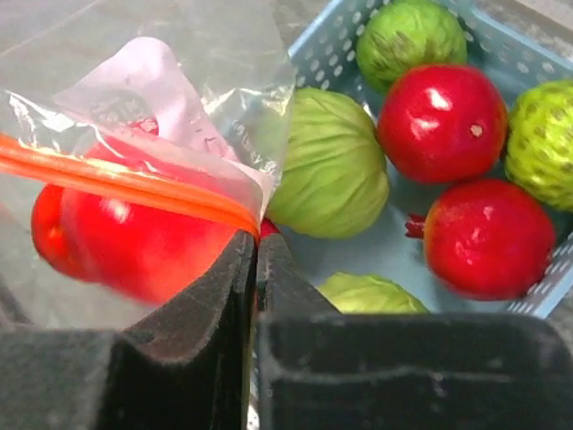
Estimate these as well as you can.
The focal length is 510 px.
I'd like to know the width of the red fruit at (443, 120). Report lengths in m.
Approx. 0.074 m.
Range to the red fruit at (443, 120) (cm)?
Approx. 28.9 cm.
